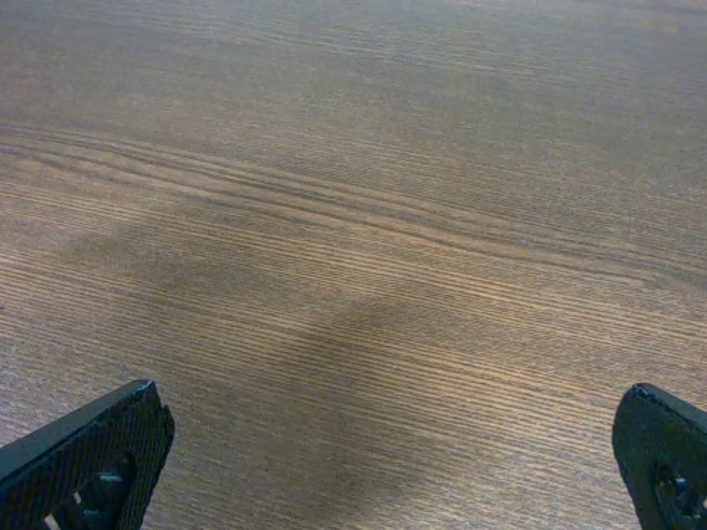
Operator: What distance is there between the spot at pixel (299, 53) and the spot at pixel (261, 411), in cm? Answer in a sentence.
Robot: The straight-line distance between the spot at pixel (299, 53) and the spot at pixel (261, 411) is 28.5cm.
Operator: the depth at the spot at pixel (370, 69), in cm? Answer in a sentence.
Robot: The z-distance from the camera to the spot at pixel (370, 69) is 36.4cm.
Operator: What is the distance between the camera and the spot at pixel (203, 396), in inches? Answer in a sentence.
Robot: The camera is separated from the spot at pixel (203, 396) by 8.6in.
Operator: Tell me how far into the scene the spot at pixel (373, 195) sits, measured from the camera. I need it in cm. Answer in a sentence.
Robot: Measured from the camera, the spot at pixel (373, 195) is 28.7cm away.
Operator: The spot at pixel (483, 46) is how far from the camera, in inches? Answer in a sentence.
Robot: The z-distance from the camera to the spot at pixel (483, 46) is 14.9in.
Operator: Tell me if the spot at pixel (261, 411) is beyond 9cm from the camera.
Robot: yes
